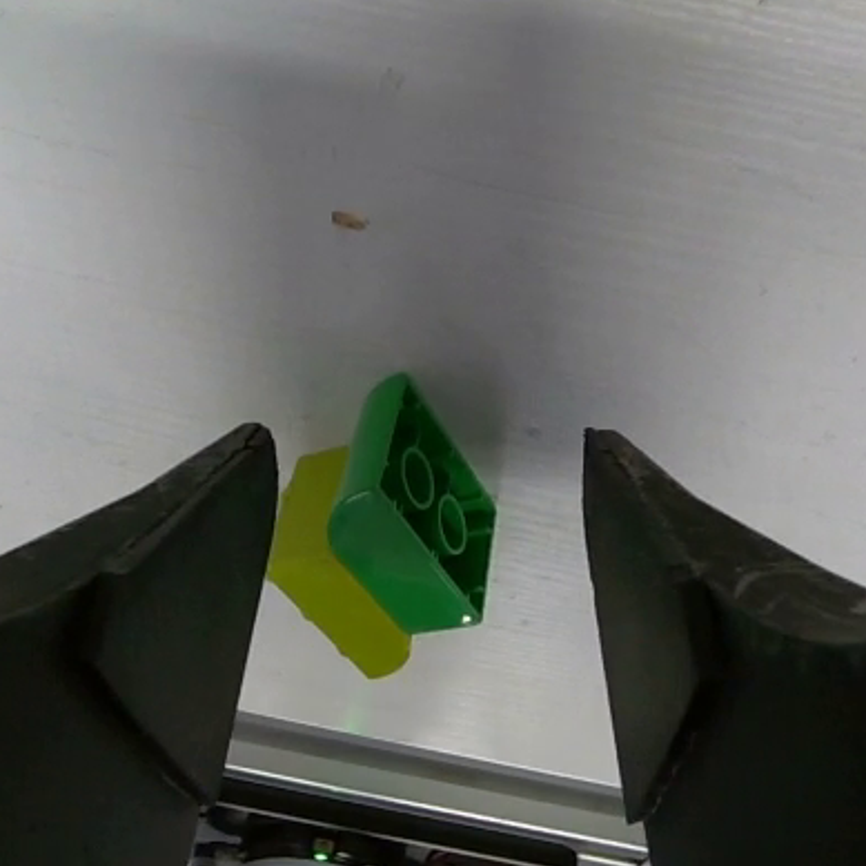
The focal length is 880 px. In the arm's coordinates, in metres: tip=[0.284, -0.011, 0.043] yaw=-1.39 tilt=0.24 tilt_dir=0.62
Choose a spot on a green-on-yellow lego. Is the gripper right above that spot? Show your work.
Green-on-yellow lego: pixel (303, 568)
Where the gripper would land: (449, 327)
Offset right in the picture ~ -0.027 m
Offset up in the picture ~ -0.042 m
Picture right, in the arm's axes = (cos(yaw), sin(yaw)) = (cos(-1.39), sin(-1.39)) = (0.180, -0.984)
Picture up, in the arm's axes = (-sin(yaw), cos(yaw)) = (0.984, 0.180)
Move = offset right * picture right + offset up * picture up = -0.027 * (0.180, -0.984) + (-0.042) * (0.984, 0.180) = (-0.046, 0.019) m
New position = tip + move = (0.284, -0.011) + (-0.046, 0.019) = (0.238, 0.008) m
Length of the move = sqrt((-0.046)**2 + 0.019**2) = 0.050 m
Lined up (within 0.02 m)? 0.050 >= 0.02, so no
